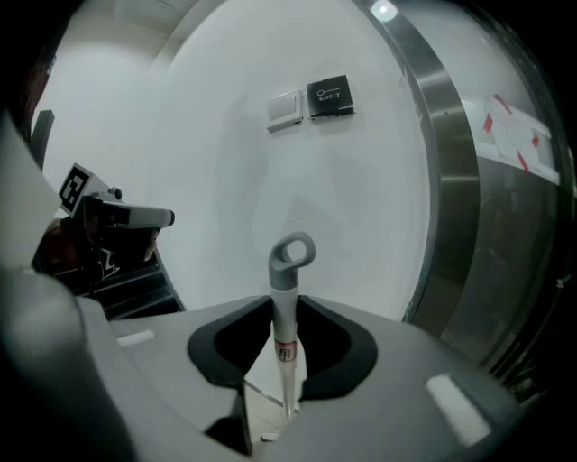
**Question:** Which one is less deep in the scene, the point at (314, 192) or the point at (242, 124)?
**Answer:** the point at (314, 192)

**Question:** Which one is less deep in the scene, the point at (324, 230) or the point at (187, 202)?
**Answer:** the point at (324, 230)

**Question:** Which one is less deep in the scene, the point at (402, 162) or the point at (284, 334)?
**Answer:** the point at (284, 334)

